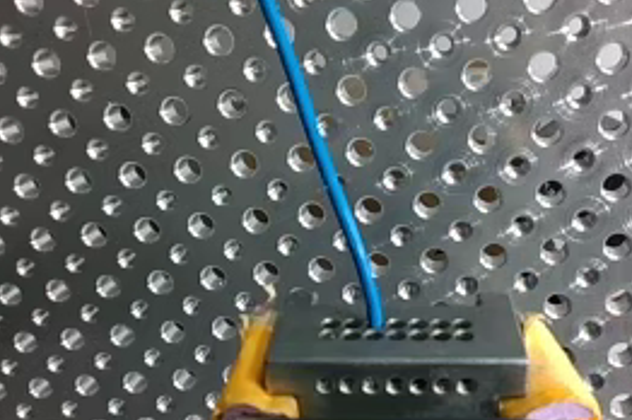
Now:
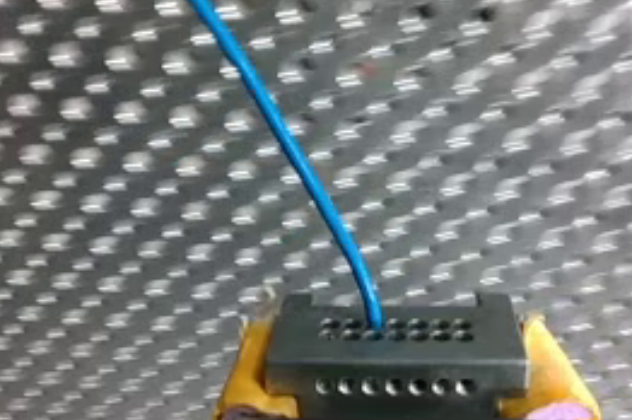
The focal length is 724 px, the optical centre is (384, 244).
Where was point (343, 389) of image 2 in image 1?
moved
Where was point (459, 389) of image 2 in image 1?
moved
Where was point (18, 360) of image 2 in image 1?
out of view
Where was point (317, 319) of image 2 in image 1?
on the gripper
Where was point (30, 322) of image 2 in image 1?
out of view
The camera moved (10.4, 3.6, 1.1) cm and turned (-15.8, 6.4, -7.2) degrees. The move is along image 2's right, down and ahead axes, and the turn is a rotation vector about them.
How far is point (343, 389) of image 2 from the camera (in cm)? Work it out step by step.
Match in image 1: it moved, so can't triangulate
Estimated depth ≈ 11.6 cm
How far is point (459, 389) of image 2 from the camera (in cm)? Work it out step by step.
Match in image 1: it moved, so can't triangulate
Estimated depth ≈ 11.5 cm
